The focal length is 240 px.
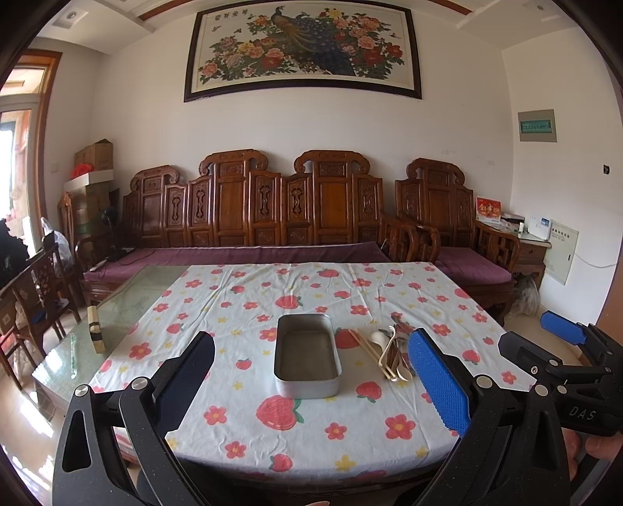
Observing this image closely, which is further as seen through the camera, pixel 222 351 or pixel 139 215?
pixel 139 215

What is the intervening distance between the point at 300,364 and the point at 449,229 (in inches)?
63.49

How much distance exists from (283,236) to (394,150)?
101.7 centimetres

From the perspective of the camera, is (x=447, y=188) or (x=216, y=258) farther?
(x=447, y=188)

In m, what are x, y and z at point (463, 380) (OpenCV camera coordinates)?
(0.055, 0.042, 0.067)

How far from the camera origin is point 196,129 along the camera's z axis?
1441 mm

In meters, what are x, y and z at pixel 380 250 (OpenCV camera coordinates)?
(0.434, -0.092, 1.454)

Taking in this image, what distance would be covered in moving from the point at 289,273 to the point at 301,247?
654 millimetres

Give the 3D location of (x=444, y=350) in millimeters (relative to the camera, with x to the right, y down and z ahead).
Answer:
(323, 205, 488)

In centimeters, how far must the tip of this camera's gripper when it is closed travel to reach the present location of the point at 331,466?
29.6

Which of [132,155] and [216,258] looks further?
[132,155]

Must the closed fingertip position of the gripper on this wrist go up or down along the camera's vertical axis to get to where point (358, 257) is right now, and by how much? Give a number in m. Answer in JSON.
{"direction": "up", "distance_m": 0.077}

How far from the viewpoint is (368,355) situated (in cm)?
49.9

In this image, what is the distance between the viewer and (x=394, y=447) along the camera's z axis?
28.1 cm

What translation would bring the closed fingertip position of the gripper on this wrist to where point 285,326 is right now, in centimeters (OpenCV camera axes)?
(-6.1, 11.2, 43.0)

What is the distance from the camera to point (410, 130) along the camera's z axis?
145.8 cm

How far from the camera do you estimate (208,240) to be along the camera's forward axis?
1.601 m

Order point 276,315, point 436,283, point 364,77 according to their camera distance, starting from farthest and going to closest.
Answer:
1. point 364,77
2. point 436,283
3. point 276,315

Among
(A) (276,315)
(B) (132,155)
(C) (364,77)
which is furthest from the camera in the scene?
(B) (132,155)

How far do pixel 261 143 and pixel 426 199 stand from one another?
1249 mm

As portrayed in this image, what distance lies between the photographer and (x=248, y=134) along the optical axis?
1481mm

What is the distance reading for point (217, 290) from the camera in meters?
0.772

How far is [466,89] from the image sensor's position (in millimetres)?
1279

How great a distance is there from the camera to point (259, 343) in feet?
1.756

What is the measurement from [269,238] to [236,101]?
106.2cm

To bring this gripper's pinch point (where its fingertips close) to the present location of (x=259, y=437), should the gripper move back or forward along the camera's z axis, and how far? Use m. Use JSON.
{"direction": "forward", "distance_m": 0.178}

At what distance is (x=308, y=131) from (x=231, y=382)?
62.25 inches
